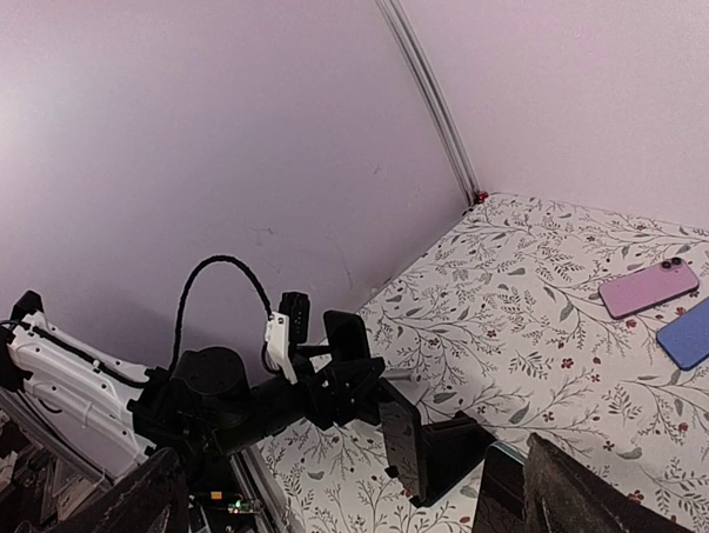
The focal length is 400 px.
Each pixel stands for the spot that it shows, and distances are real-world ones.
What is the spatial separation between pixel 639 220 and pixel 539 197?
23.0 centimetres

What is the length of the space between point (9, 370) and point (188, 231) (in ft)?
1.209

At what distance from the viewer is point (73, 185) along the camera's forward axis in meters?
0.515

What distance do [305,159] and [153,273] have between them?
336 mm

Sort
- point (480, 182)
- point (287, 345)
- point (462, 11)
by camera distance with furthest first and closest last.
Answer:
point (480, 182)
point (462, 11)
point (287, 345)

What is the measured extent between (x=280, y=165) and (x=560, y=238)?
0.509m

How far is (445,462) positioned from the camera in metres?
0.408

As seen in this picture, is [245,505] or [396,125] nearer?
[245,505]

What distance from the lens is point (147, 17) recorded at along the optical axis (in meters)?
0.500

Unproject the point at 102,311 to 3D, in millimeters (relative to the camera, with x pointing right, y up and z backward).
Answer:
(-425, -76, -583)

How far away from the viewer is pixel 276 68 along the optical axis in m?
0.635

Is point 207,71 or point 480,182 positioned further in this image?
point 480,182

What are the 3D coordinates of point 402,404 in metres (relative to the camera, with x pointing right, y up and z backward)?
(0.043, -0.122, -0.339)

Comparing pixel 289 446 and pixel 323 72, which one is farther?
pixel 323 72

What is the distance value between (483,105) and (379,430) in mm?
616

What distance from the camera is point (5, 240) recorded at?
0.469 meters

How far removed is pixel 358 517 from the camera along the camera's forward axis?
41.2 centimetres

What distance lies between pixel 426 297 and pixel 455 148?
36.6 centimetres

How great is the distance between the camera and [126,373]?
0.375m

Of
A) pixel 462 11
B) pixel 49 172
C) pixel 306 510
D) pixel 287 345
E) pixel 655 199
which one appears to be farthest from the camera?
pixel 462 11

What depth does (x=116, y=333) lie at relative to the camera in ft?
1.977

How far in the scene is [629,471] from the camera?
11.90 inches

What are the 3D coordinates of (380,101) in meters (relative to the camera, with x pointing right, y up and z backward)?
(0.052, 0.328, -0.753)
